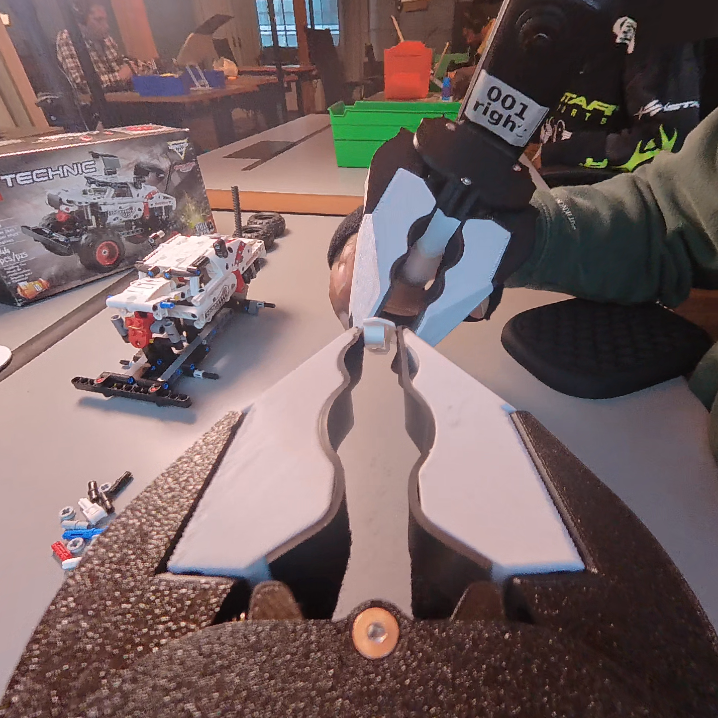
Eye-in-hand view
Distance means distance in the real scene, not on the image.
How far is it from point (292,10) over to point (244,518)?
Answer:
6.13 m
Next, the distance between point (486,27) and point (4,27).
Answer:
4.30 m
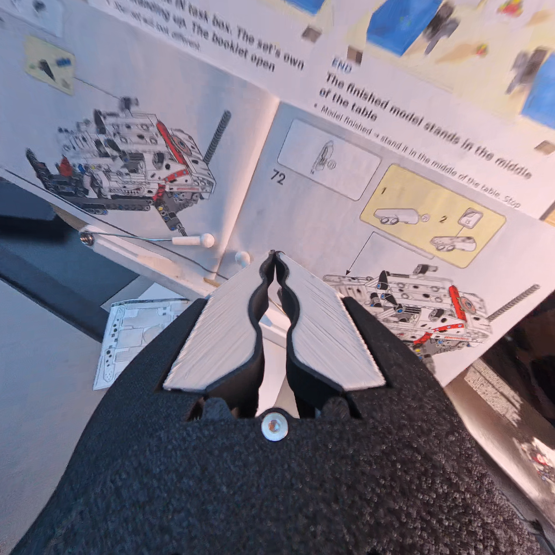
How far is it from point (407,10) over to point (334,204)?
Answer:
0.09 m
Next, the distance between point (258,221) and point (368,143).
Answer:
0.08 m
